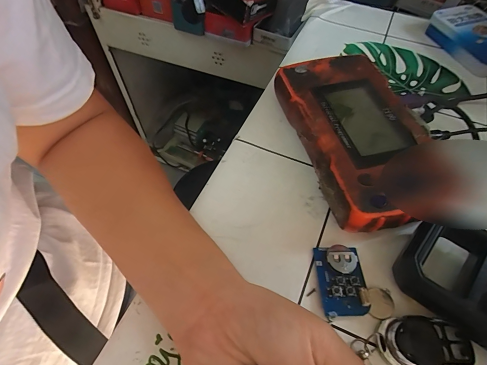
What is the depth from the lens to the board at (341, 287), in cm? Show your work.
Opposite edges: (335, 245), (348, 316)
Actual span parallel to the image plane ≈ 5.0 cm
Span in pixels = √((348 - 335)² + (316 - 245)²) = 72 px
Focal length ≈ 290 px
Depth = focal length × actual span / span in pixels = 290 × 5.0 / 72 = 20.1 cm
